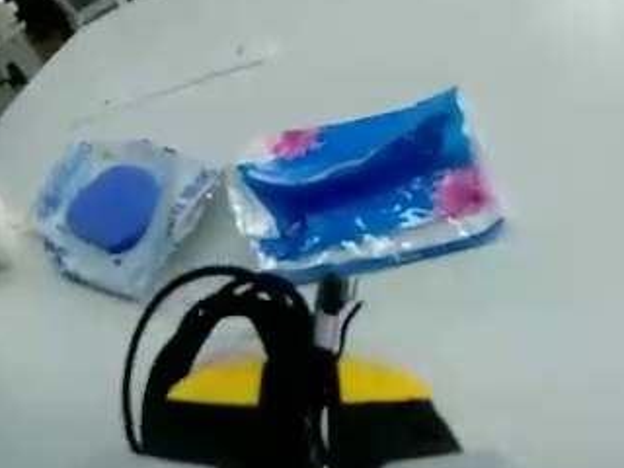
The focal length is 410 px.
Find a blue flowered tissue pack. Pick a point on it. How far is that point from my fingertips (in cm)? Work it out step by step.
Where the fingertips would meet: pixel (329, 347), depth ~ 12.8 cm
Blue flowered tissue pack: pixel (369, 194), depth ~ 21.7 cm
Ahead = object depth - fingertip depth = 21.7 - 12.8 = 8.9 cm
Right of the fingertips ~ 2.8 cm
Down from the fingertips ~ -4.8 cm
Distance = sqrt(ahead**2 + right**2 + down**2) = sqrt(8.9**2 + 2.8**2 + (-4.8)**2) = 10.5 cm
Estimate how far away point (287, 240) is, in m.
0.219
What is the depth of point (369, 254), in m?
0.198
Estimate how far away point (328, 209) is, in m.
0.221
